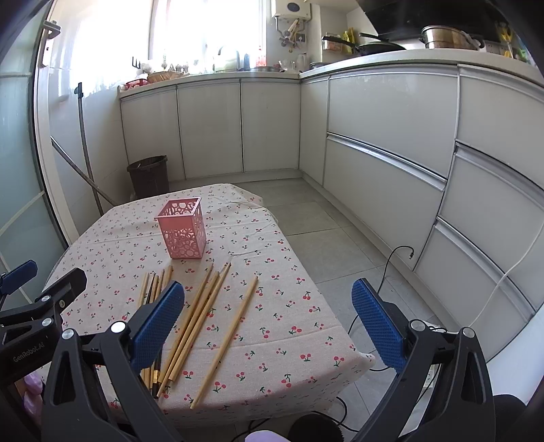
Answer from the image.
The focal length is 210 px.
Depth of the spot at <333, 101> from the viewer?
0.870 m
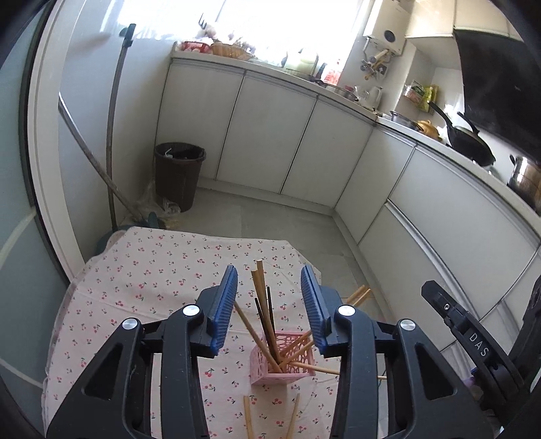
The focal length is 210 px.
Depth of the spot at <325, 300> from the viewer?
0.089 m
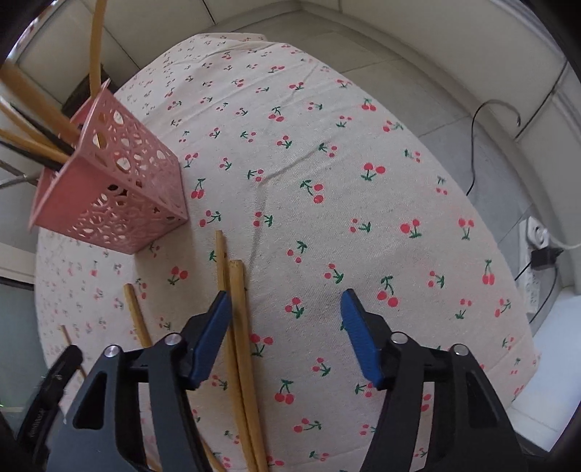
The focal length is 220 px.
Depth of the spot at <359, 228> from the viewer?
0.128 m
